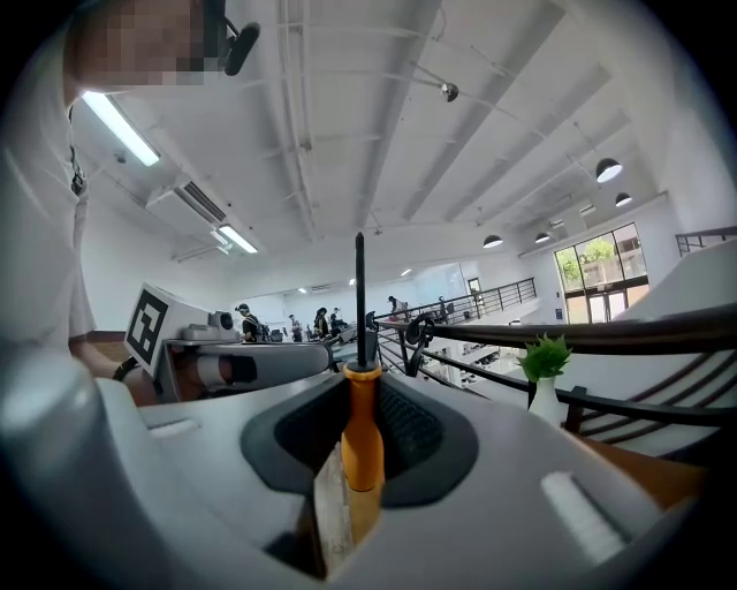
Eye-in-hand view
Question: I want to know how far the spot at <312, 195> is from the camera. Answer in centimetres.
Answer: 297.3 centimetres.

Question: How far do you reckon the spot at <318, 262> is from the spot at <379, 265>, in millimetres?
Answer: 1688 millimetres.

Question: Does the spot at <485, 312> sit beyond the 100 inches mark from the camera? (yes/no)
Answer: Yes.

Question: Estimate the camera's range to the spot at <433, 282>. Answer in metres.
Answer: 5.669 metres.

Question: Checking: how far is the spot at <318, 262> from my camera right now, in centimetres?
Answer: 467.9 centimetres.

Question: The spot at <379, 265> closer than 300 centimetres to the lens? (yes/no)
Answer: No.

